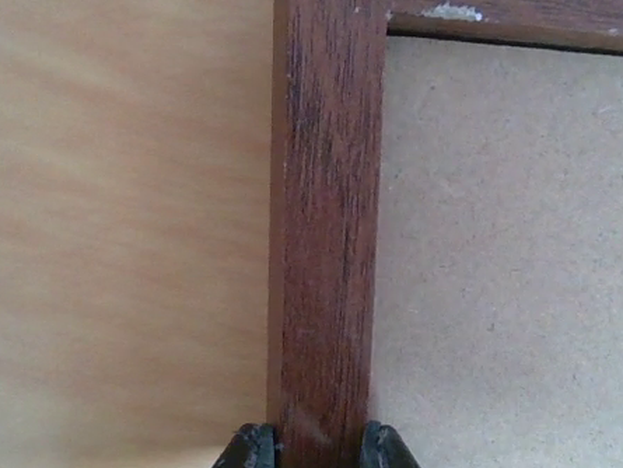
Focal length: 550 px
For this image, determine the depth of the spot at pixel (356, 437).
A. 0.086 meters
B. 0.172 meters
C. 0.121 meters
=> A
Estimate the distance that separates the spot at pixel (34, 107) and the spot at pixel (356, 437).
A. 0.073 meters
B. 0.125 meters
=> A
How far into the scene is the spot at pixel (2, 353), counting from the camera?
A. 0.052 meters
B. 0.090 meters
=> B
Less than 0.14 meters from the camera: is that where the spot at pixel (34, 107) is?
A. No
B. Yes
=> B
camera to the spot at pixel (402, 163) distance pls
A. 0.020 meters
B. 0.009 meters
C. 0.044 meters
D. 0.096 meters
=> D
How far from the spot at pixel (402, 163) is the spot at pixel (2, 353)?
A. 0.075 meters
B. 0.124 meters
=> A
